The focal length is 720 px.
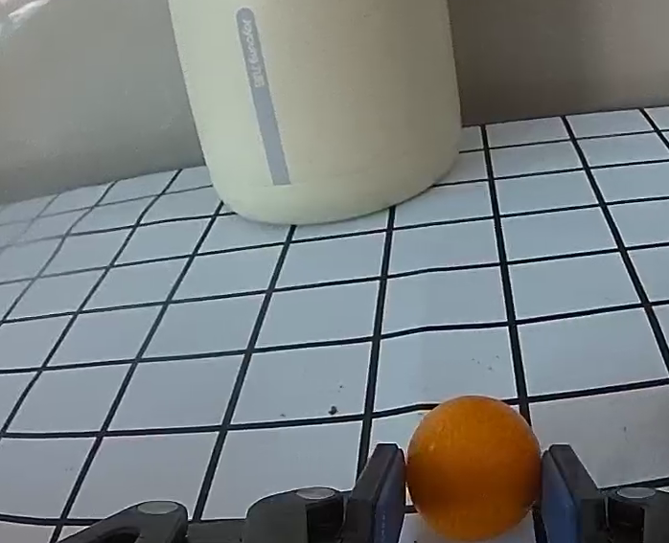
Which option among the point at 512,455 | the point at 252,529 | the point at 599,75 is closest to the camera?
the point at 252,529

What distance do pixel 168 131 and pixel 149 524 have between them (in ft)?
1.36

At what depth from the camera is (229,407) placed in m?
0.24

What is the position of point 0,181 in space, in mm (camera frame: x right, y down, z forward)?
(-265, -70, 517)

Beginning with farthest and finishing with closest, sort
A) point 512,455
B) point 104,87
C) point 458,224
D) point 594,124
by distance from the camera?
point 104,87, point 594,124, point 458,224, point 512,455

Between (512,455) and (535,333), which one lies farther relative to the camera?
(535,333)

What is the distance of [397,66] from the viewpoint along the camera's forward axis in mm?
310

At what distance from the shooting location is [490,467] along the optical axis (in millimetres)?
141

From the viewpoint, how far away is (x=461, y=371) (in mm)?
225

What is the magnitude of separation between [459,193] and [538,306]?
0.339 feet

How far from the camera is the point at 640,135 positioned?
0.36 m

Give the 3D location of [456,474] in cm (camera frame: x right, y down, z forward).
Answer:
(2.4, 4.2, 14.2)

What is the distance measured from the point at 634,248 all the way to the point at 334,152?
0.442ft

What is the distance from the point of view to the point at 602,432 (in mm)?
187

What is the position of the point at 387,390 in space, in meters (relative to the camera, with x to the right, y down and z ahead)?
(0.016, 0.038, 0.226)

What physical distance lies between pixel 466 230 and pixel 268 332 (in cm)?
9.7

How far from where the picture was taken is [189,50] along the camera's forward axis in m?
0.32

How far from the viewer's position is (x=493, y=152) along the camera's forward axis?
371 mm

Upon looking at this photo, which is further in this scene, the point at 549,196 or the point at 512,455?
the point at 549,196

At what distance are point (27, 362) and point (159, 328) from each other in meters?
0.06

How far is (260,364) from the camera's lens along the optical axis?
9.97 inches

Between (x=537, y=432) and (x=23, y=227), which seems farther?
(x=23, y=227)

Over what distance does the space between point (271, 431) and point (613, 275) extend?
136 mm
